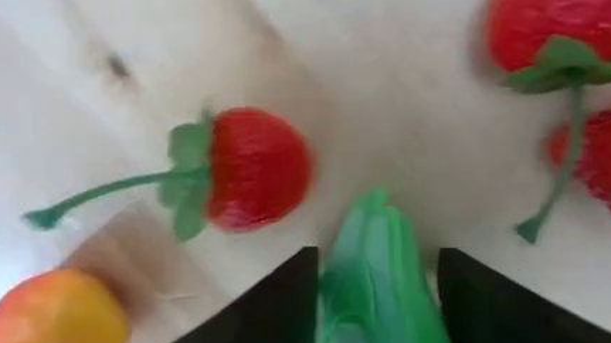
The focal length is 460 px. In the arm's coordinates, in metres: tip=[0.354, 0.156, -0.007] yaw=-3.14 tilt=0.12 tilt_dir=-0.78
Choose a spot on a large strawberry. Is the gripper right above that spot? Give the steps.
Large strawberry: pixel (237, 180)
Where the gripper would land: (381, 267)
Gap right in the image ≈ -0.030 m
Gap up in the image ≈ 0.024 m
Image right, in the arm's axes = (cos(yaw), sin(yaw)) = (cos(-3.14), sin(-3.14)) = (-1.000, -0.002)
Image up, in the arm's axes = (-sin(yaw), cos(yaw)) = (0.002, -1.000)
Move = gap right * image right + gap up * image up = -0.030 * (-1.000, -0.002) + 0.024 * (0.002, -1.000) = (0.030, -0.024) m
New position = tip + move = (0.354, 0.156) + (0.030, -0.024) = (0.384, 0.132) m
Length of the move = sqrt(0.030^2 + (-0.024)^2) = 0.038 m
Lined up (within 0.02 m)? 0.038 >= 0.02, so no
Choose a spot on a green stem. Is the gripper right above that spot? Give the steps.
Green stem: pixel (573, 149)
Where the gripper would land: (381, 267)
Gap right in the image ≈ 0.037 m
Gap up in the image ≈ 0.031 m
Image right, in the arm's axes = (cos(yaw), sin(yaw)) = (cos(-3.14), sin(-3.14)) = (-1.000, -0.002)
Image up, in the arm's axes = (-sin(yaw), cos(yaw)) = (0.002, -1.000)
Move = gap right * image right + gap up * image up = 0.037 * (-1.000, -0.002) + 0.031 * (0.002, -1.000) = (-0.037, -0.031) m
New position = tip + move = (0.354, 0.156) + (-0.037, -0.031) = (0.317, 0.125) m
Length of the move = sqrt((-0.037)^2 + (-0.031)^2) = 0.048 m
Lined up (within 0.02 m)? 0.048 >= 0.02, so no
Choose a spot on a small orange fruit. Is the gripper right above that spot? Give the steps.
Small orange fruit: pixel (57, 318)
Where the gripper would land: (381, 267)
Gap right in the image ≈ -0.070 m
Gap up in the image ≈ -0.007 m
Image right, in the arm's axes = (cos(yaw), sin(yaw)) = (cos(-3.14), sin(-3.14)) = (-1.000, -0.002)
Image up, in the arm's axes = (-sin(yaw), cos(yaw)) = (0.002, -1.000)
Move = gap right * image right + gap up * image up = -0.070 * (-1.000, -0.002) + (-0.007) * (0.002, -1.000) = (0.070, 0.007) m
New position = tip + move = (0.354, 0.156) + (0.070, 0.007) = (0.424, 0.163) m
Length of the move = sqrt(0.070^2 + 0.007^2) = 0.070 m
Lined up (within 0.02 m)? 0.070 >= 0.02, so no
